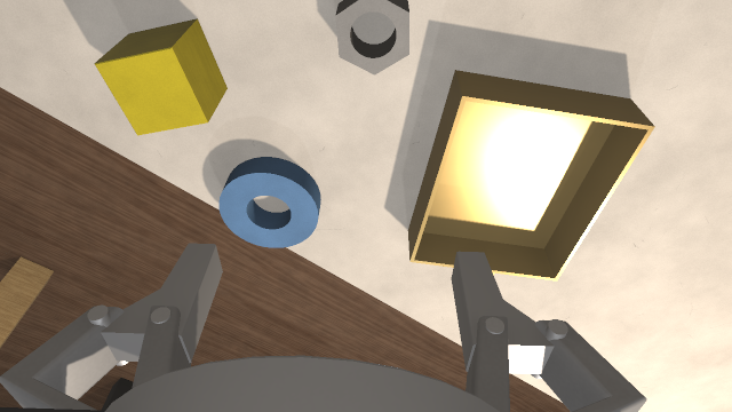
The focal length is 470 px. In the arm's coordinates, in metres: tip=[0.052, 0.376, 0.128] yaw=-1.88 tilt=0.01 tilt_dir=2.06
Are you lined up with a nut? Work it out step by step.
Nut: pixel (370, 52)
Where the gripper would land: (358, 56)
Error right in the picture ~ 0.007 m
Error up in the picture ~ -0.001 m
Picture right, in the arm's axes = (cos(yaw), sin(yaw)) = (cos(-1.88), sin(-1.88)) = (-0.304, -0.953)
Picture up, in the arm's axes = (-sin(yaw), cos(yaw)) = (0.953, -0.304)
Move = error right * picture right + error up * picture up = 0.007 * (-0.304, -0.953) + (-0.001) * (0.953, -0.304) = (-0.003, -0.006) m
New position = tip + move = (0.052, 0.376) + (-0.003, -0.006) = (0.049, 0.370) m
Length of the move = sqrt((-0.003)**2 + (-0.006)**2) = 0.007 m
Lined up (within 0.02 m)? 0.007 < 0.02, so yes
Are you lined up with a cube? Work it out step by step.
Cube: pixel (164, 77)
Where the gripper would land: (358, 56)
Error right in the picture ~ -0.100 m
Error up in the picture ~ -0.005 m
Picture right, in the arm's axes = (cos(yaw), sin(yaw)) = (cos(-1.88), sin(-1.88)) = (-0.304, -0.953)
Picture up, in the arm's axes = (-sin(yaw), cos(yaw)) = (0.953, -0.304)
Move = error right * picture right + error up * picture up = -0.100 * (-0.304, -0.953) + (-0.005) * (0.953, -0.304) = (0.026, 0.097) m
New position = tip + move = (0.052, 0.376) + (0.026, 0.097) = (0.078, 0.473) m
Length of the move = sqrt(0.026**2 + 0.097**2) = 0.100 m
Lined up (within 0.02 m)? 0.100 >= 0.02, so no
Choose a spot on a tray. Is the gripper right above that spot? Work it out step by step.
Tray: pixel (520, 173)
Where the gripper would land: (358, 56)
Error right in the picture ~ 0.113 m
Error up in the picture ~ -0.088 m
Picture right, in the arm's axes = (cos(yaw), sin(yaw)) = (cos(-1.88), sin(-1.88)) = (-0.304, -0.953)
Picture up, in the arm's axes = (-sin(yaw), cos(yaw)) = (0.953, -0.304)
Move = error right * picture right + error up * picture up = 0.113 * (-0.304, -0.953) + (-0.088) * (0.953, -0.304) = (-0.118, -0.081) m
New position = tip + move = (0.052, 0.376) + (-0.118, -0.081) = (-0.066, 0.295) m
Length of the move = sqrt((-0.118)**2 + (-0.081)**2) = 0.143 m
Lined up (within 0.02 m)? 0.143 >= 0.02, so no
